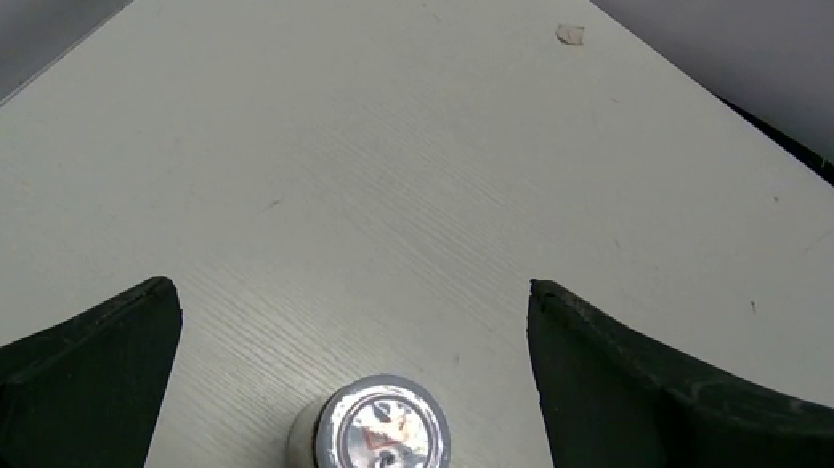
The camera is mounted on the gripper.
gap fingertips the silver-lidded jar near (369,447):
0.152 meters.
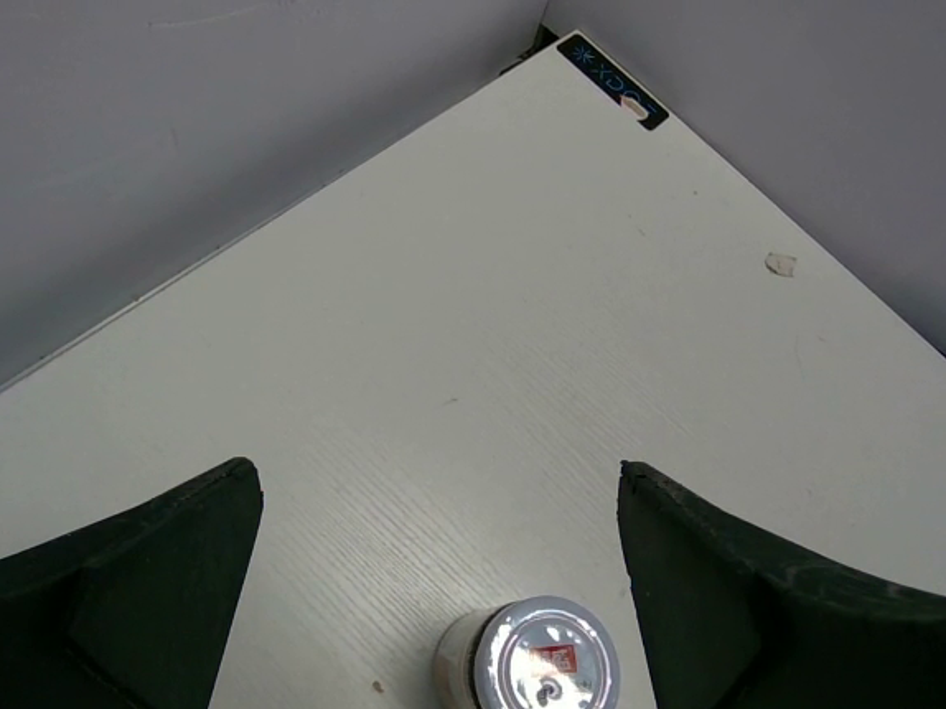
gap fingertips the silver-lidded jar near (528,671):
0.149 meters.
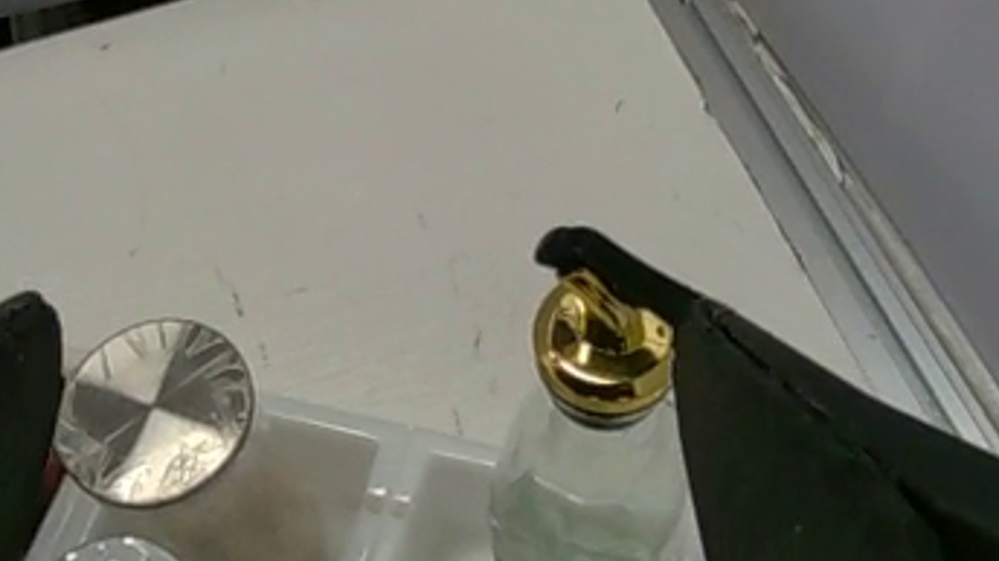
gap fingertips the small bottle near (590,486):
0.168 meters.
